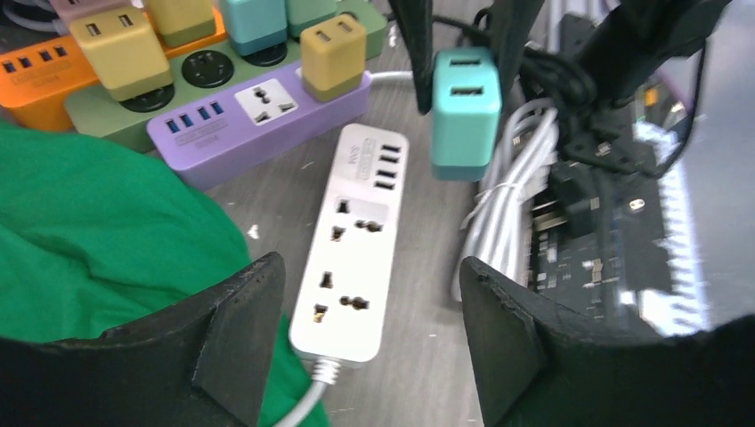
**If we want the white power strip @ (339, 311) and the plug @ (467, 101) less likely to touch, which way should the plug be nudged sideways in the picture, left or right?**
Right

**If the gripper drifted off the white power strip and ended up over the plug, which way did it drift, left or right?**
Right

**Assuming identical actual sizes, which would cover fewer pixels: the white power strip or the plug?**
The white power strip

